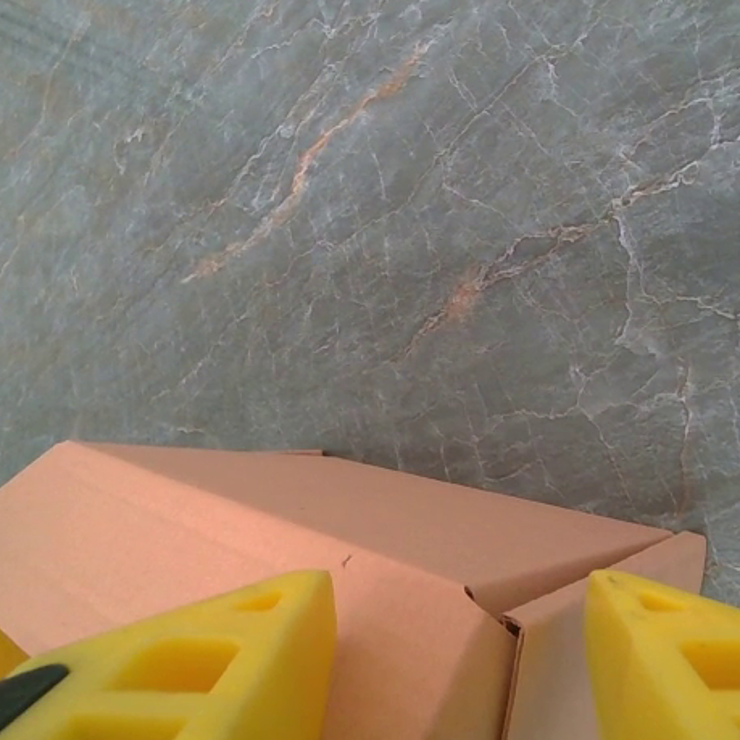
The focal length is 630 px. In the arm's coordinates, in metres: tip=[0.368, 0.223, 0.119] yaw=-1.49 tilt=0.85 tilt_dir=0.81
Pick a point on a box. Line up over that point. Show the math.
Box: at (258, 531)
Where the gripper would land: (462, 599)
Offset right in the image ≈ -0.047 m
Offset up in the image ≈ 0.007 m
Image right, in the arm's axes = (cos(yaw), sin(yaw)) = (cos(-1.49), sin(-1.49)) = (0.081, -0.997)
Image up, in the arm's axes = (-sin(yaw), cos(yaw)) = (0.997, 0.081)
Move = offset right × image right + offset up × image up = -0.047 × (0.081, -0.997) + 0.007 × (0.997, 0.081) = (0.003, 0.047) m
Goal = tip + move = (0.368, 0.223) + (0.003, 0.047) = (0.371, 0.270) m
Distance to move = √(0.003² + 0.047²) = 0.047 m
Lined up before moving (within 0.02 m)? 0.047 ≥ 0.02, so no
